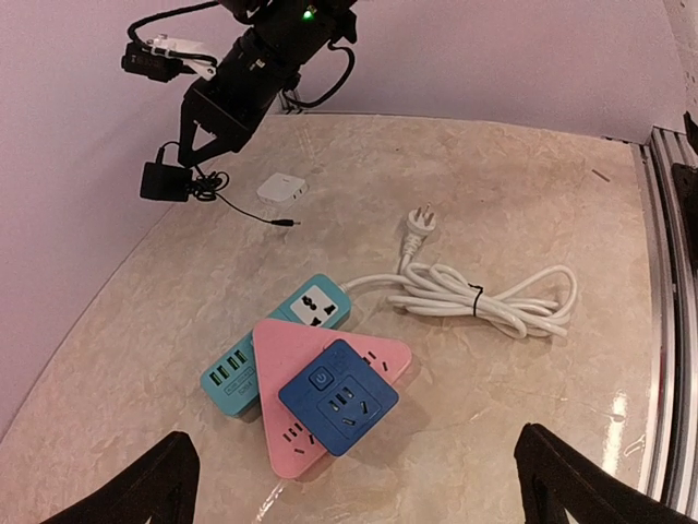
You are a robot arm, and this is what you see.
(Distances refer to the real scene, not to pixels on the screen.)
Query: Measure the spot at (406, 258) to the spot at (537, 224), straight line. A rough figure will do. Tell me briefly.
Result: Best guess: 0.16 meters.
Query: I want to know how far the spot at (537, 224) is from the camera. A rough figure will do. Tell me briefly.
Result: About 0.41 meters from the camera.
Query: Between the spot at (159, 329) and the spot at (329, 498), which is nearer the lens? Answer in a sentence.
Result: It looks like the spot at (329, 498) is nearer.
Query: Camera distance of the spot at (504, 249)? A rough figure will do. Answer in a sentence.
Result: It's 0.40 meters away.
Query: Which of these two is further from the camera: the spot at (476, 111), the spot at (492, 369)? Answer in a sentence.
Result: It's the spot at (476, 111).
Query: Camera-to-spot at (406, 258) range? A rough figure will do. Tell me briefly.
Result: 0.41 meters, roughly.
